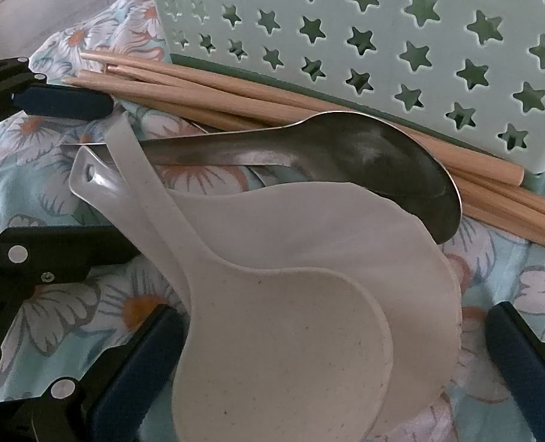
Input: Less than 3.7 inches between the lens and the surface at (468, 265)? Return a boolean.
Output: false
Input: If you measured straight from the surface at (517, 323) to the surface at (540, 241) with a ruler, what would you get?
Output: ~2.1 inches
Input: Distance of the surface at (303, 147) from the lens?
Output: ~6.0 inches
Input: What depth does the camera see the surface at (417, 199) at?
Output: ~4.9 inches
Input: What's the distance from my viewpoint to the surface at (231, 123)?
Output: ~7.2 inches
